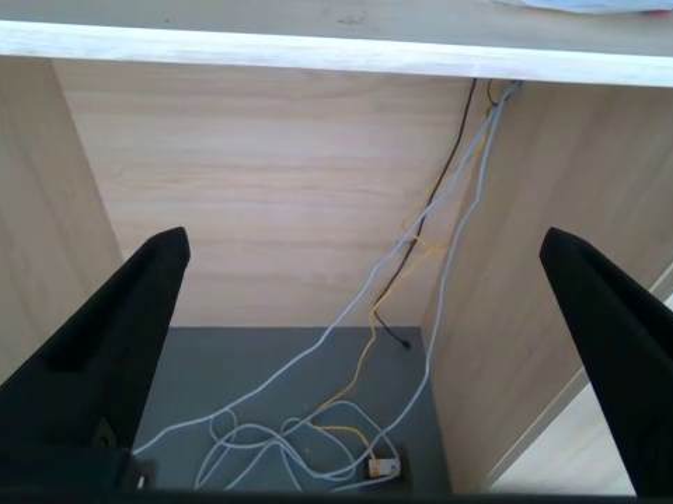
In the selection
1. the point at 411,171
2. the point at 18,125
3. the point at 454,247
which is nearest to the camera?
the point at 18,125

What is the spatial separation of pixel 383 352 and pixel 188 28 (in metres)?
1.07

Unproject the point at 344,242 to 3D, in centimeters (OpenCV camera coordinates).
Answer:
(1.7, -1.7, 107.6)

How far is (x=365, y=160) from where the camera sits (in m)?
0.92

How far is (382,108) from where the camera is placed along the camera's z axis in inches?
33.16

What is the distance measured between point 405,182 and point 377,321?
1.543 feet

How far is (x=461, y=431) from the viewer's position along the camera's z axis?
1.01m

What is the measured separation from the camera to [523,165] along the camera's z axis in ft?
2.48

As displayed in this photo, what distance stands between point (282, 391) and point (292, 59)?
3.273 ft

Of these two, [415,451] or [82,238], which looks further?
[415,451]

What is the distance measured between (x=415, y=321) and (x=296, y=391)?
38.1 centimetres

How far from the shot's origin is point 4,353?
68.2 cm

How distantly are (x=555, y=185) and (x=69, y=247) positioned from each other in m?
0.81

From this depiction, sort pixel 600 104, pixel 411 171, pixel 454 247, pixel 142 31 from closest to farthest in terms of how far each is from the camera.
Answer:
pixel 142 31 < pixel 600 104 < pixel 411 171 < pixel 454 247

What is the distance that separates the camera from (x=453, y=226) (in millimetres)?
1042

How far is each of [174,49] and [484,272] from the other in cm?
73.0

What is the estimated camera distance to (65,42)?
298mm

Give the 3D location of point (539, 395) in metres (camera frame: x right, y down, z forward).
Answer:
(0.311, 0.222, 0.712)

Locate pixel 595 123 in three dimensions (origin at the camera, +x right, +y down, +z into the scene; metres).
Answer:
(0.325, -0.161, 0.591)

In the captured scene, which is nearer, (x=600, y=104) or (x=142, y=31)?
(x=142, y=31)

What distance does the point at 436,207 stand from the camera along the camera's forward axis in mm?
1003

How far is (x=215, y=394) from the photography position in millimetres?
1161

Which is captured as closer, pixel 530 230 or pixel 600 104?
pixel 600 104
